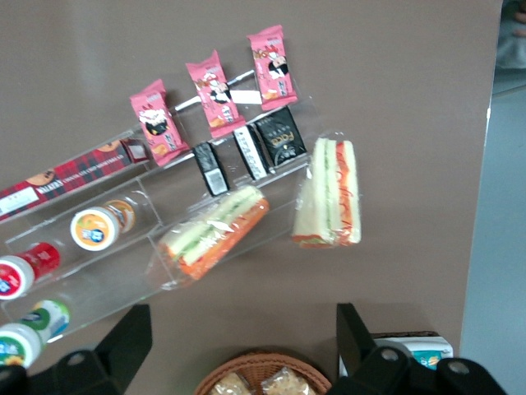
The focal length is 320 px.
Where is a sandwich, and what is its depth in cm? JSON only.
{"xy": [327, 214], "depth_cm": 34.2}
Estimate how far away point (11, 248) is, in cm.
56.9
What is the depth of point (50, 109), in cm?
54.3
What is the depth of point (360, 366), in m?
0.093
